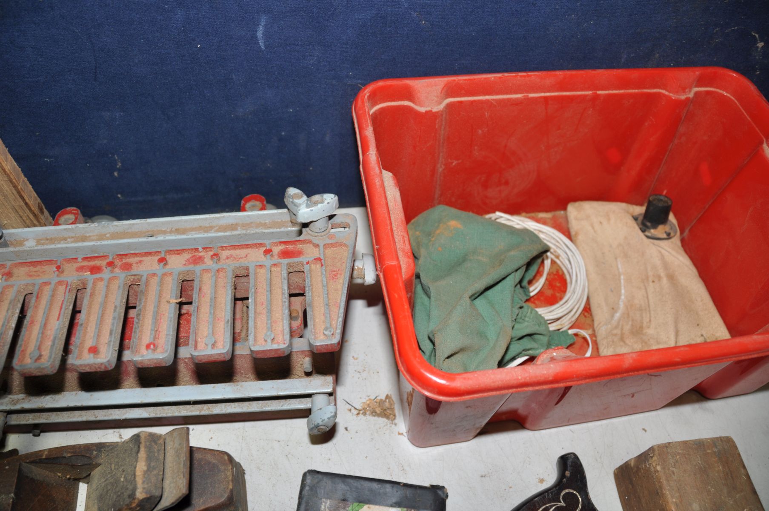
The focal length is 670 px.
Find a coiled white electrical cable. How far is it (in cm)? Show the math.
Location: (566, 263)
Opposite edges: (530, 219), (587, 337)
Span in the image = sqrt((587 - 530)^2 + (337 - 219)^2) = 131 px
Actual span ≈ 17.2 cm
Distance = focal length * actual span / span in the image = 670 * 17.2 / 131 = 88.0 cm
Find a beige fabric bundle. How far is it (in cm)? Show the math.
Location: (639, 282)
Opposite edges: (573, 202), (690, 343)
Span in the image = sqrt((690 - 573)^2 + (343 - 202)^2) = 183 px
Actual span ≈ 24.0 cm
Distance = focal length * actual span / span in the image = 670 * 24.0 / 183 = 87.9 cm
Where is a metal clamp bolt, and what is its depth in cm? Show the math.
Location: (310, 208)
Opposite edges: (283, 199), (330, 215)
Span in the image = sqrt((330 - 283)^2 + (215 - 199)^2) = 50 px
Actual span ≈ 5.2 cm
Distance = focal length * actual span / span in the image = 670 * 5.2 / 50 = 69.7 cm
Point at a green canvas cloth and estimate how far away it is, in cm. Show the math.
Location: (476, 291)
Opposite edges: (442, 205), (504, 364)
Span in the image = sqrt((504 - 442)^2 + (364 - 205)^2) = 171 px
Actual span ≈ 20.2 cm
Distance = focal length * actual span / span in the image = 670 * 20.2 / 171 = 79.1 cm
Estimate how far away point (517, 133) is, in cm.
84.5
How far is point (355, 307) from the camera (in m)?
0.88
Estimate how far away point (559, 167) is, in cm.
90.2
